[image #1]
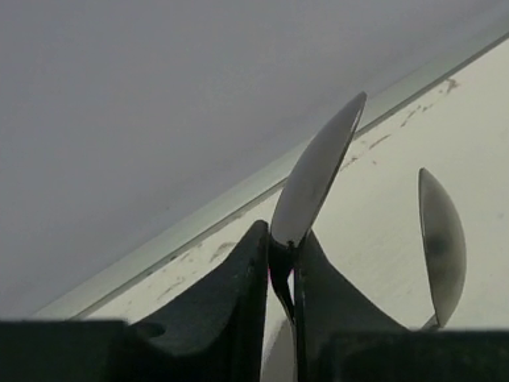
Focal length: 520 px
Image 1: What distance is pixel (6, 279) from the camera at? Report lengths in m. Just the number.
0.355
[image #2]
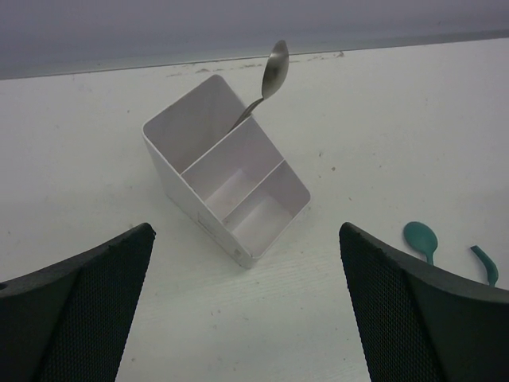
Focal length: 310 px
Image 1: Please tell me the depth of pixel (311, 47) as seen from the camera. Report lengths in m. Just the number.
0.372
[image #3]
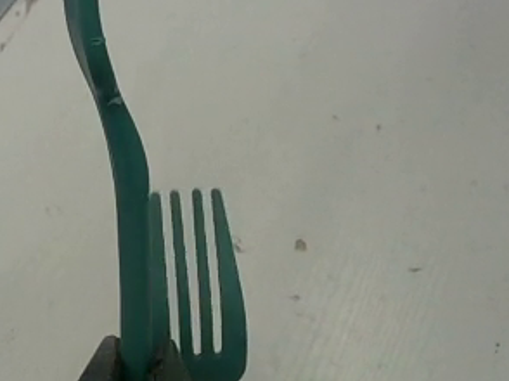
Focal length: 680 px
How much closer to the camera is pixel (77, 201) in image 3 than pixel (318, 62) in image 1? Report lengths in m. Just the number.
0.077
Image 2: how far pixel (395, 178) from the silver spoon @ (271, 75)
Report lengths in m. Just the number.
0.262
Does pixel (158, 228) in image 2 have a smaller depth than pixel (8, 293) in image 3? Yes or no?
no
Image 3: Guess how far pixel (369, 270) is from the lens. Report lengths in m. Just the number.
0.283
